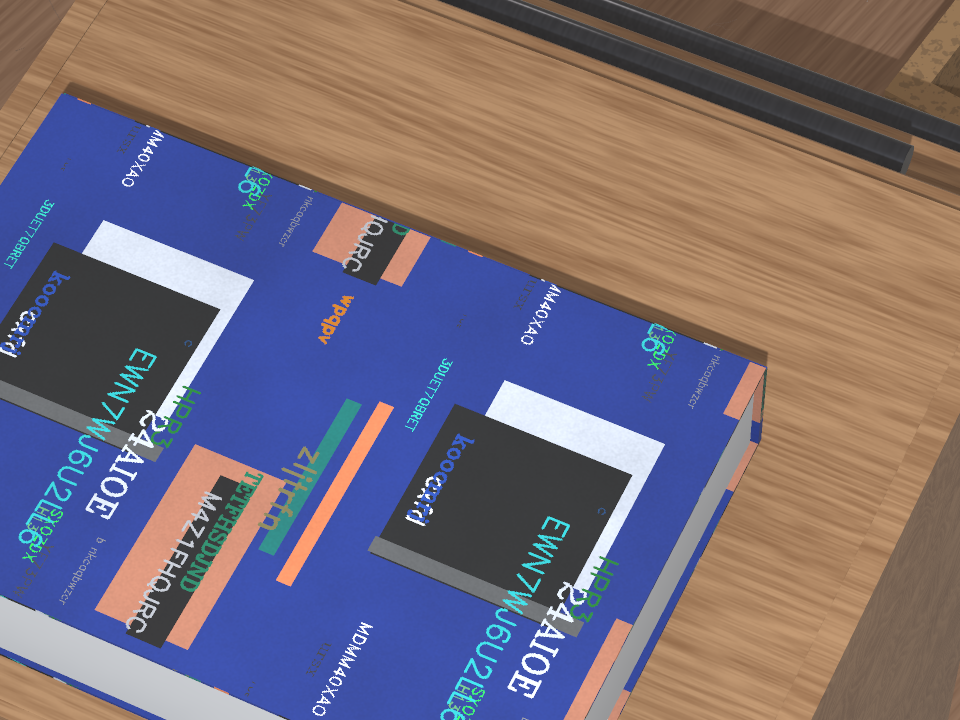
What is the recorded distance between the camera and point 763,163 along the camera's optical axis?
937 mm

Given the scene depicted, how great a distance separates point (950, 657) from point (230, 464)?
32.1 cm

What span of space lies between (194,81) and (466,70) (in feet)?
0.238

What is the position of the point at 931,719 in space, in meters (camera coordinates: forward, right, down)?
(1.106, 0.139, 0.111)

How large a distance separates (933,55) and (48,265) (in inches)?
20.75

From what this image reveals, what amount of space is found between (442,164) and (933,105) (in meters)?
0.414

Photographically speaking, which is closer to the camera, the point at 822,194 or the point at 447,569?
the point at 447,569

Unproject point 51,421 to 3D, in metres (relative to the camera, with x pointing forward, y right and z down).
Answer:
(0.858, -0.103, 0.015)

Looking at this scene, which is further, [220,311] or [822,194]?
[822,194]

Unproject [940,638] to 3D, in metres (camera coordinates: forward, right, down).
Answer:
(1.045, 0.134, 0.081)

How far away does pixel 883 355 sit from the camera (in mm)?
904

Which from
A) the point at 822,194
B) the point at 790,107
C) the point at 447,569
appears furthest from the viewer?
the point at 790,107

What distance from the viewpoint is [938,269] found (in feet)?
3.011

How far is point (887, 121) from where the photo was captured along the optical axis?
3.645ft

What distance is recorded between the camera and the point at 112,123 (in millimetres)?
905

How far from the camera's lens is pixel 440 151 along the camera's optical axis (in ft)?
3.087

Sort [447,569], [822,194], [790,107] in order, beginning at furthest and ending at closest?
[790,107] > [822,194] > [447,569]

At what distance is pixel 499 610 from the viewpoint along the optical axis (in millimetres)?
828

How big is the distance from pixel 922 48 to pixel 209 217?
1.641ft

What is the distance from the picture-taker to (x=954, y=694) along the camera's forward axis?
1.267m

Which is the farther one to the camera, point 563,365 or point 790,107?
point 790,107

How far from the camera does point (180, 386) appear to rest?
2.829ft

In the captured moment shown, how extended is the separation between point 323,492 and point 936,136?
0.331 m
